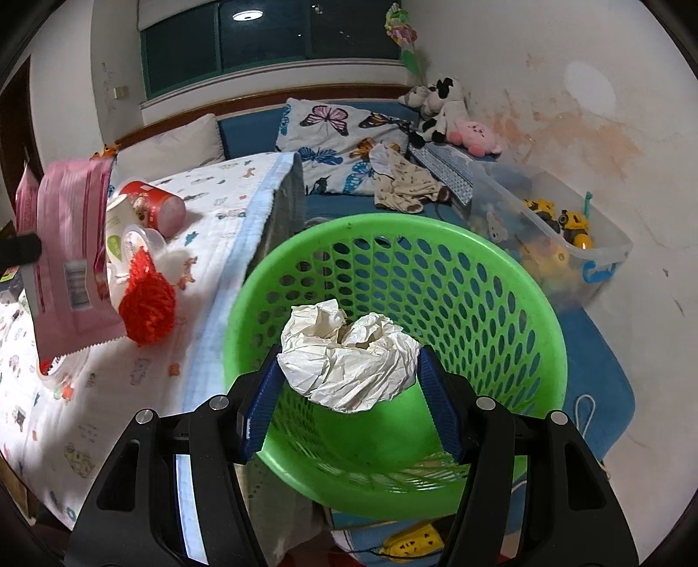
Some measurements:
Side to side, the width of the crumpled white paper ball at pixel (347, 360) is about 5.9 cm.
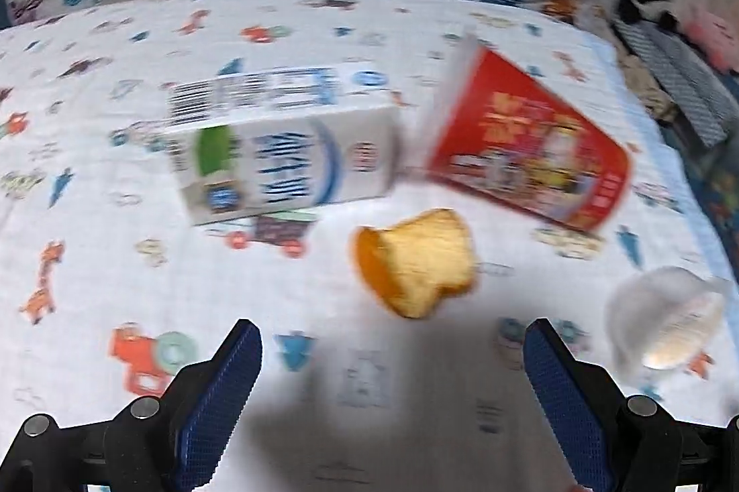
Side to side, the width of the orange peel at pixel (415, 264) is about 5.5 cm.
